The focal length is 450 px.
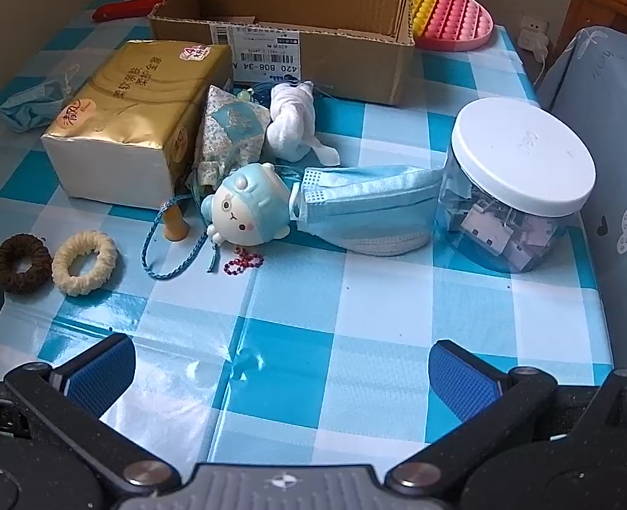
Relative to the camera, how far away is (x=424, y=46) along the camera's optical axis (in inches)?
18.17

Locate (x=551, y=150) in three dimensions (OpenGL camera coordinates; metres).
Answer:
(0.153, 0.065, -0.258)

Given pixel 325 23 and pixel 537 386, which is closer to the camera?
pixel 537 386

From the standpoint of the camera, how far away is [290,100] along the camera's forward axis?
1.016 feet

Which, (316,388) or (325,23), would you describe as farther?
(325,23)

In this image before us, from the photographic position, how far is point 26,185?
312mm

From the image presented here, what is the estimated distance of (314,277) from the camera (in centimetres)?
27.8

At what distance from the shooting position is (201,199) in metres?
0.287

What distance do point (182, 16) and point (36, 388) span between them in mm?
429

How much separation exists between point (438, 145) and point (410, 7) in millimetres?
142

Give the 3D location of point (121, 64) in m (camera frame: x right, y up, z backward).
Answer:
(-0.147, 0.146, -0.308)

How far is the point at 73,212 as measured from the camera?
29.9cm

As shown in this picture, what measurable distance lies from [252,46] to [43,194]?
0.208 meters

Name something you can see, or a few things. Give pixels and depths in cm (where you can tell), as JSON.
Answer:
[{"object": "crumpled blue mask", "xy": [30, 103], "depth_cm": 32.3}, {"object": "gold tissue pack", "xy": [134, 121], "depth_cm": 26.5}, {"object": "open cardboard box", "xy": [288, 23]}, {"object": "blue sheep toy", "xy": [248, 207], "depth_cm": 25.7}, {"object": "pop-it toy", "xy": [450, 14], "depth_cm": 50.2}, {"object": "blue face mask", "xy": [370, 207], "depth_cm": 25.8}]

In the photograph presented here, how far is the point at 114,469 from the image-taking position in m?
0.057

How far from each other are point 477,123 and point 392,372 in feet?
0.527

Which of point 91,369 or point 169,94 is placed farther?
point 169,94

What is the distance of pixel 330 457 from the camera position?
0.702 ft
